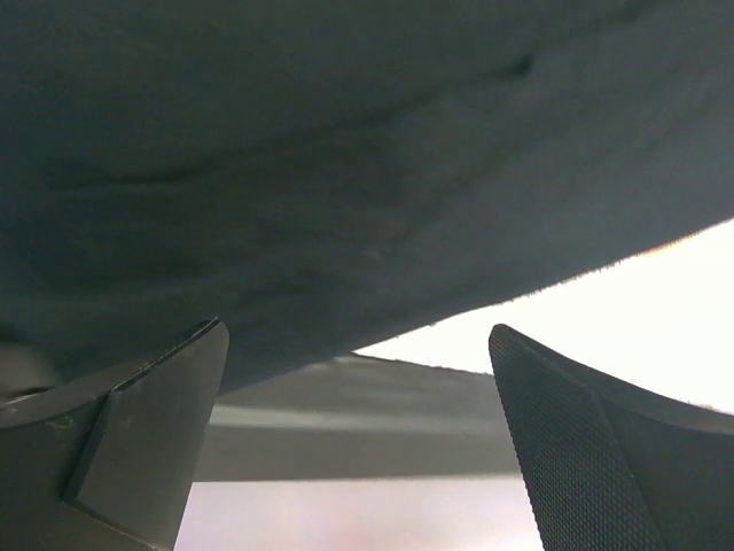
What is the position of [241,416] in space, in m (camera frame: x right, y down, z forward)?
(-0.063, 0.074, 0.244)

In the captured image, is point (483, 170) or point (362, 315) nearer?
point (483, 170)

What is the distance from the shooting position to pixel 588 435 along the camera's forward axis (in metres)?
0.086

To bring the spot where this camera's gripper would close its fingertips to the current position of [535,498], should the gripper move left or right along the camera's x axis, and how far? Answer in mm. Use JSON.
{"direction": "right", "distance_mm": 46}

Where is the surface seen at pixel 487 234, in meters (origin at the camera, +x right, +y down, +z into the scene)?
(0.060, -0.021, 0.208)

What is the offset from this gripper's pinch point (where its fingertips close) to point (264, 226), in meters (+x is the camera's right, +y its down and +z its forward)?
(-0.035, -0.039, 0.025)

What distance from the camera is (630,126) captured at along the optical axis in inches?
7.47

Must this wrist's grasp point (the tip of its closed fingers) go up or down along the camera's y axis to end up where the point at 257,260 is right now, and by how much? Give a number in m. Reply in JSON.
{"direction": "up", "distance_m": 0.026}

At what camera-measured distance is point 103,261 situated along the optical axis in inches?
6.53

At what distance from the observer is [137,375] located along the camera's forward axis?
0.096 meters

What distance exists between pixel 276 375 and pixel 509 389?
0.436ft

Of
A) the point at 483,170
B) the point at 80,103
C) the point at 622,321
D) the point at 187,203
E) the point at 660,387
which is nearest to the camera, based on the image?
the point at 80,103

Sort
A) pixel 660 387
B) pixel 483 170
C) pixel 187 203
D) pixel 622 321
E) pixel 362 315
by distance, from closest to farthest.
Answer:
1. pixel 187 203
2. pixel 483 170
3. pixel 362 315
4. pixel 622 321
5. pixel 660 387

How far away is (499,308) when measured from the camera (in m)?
0.244

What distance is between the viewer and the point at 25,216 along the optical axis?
148 millimetres

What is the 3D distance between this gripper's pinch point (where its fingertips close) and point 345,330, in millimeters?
74

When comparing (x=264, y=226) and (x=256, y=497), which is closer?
(x=264, y=226)

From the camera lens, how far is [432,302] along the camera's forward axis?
8.95 inches

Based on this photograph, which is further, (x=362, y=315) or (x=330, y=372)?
(x=330, y=372)

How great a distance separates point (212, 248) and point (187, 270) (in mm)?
14

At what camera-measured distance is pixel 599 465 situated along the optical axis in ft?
0.268

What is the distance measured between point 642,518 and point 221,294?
0.161 metres

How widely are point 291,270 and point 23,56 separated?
110 mm

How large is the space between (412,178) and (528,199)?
2.34 inches

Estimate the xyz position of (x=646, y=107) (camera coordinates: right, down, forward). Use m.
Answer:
(0.120, -0.072, 0.185)

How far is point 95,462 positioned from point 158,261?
10.5cm

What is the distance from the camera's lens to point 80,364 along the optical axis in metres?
0.188
